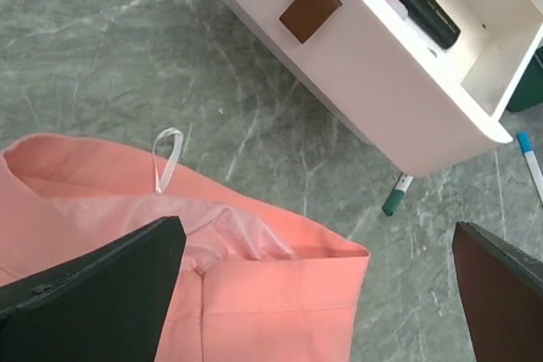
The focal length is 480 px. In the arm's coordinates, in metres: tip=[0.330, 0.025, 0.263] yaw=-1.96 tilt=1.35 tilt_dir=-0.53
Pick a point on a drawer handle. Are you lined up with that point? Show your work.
Drawer handle: pixel (317, 3)
Spot straight below the gripper: (146, 318)
Offset right in the picture ≈ 0.025 m
Offset up in the picture ≈ 0.148 m
Picture right, in the arm's axes = (cos(yaw), sin(yaw)) = (cos(-1.96), sin(-1.96)) = (-0.379, -0.925)
Picture up, in the arm's axes = (-sin(yaw), cos(yaw)) = (0.925, -0.379)
Move = offset right × picture right + offset up × picture up = 0.025 × (-0.379, -0.925) + 0.148 × (0.925, -0.379) = (0.127, -0.079) m
New position = tip + move = (0.330, 0.025) + (0.127, -0.079) = (0.457, -0.054) m
Length of the move = √(0.127² + (-0.079)²) = 0.150 m
Lined up (within 0.02 m)? 0.150 ≥ 0.02, so no
